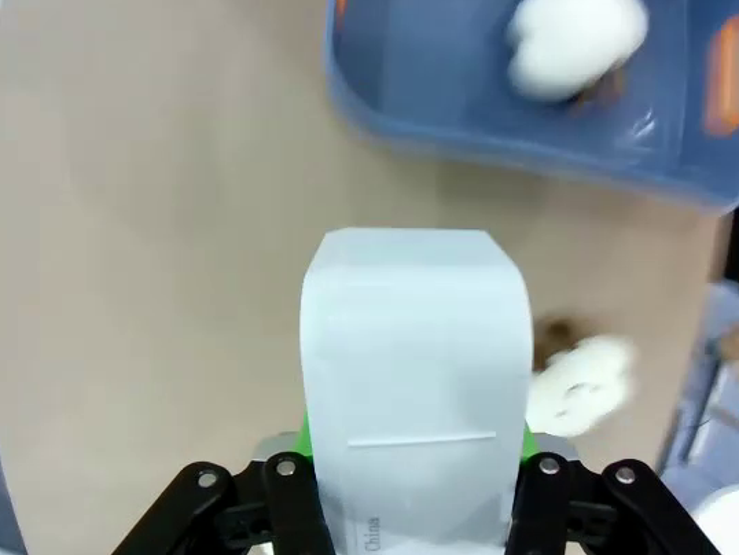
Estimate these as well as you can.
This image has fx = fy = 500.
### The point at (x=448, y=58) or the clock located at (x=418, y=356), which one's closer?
That's the clock located at (x=418, y=356).

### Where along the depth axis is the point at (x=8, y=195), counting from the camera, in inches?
Depth: 10.5 inches.

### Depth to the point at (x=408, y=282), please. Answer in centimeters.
Estimated at 9.1 centimeters.

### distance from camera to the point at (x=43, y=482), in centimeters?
31.2 centimeters from the camera.

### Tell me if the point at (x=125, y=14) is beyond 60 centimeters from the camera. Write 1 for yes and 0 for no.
0

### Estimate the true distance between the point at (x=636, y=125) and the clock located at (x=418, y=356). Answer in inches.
About 12.4 inches.

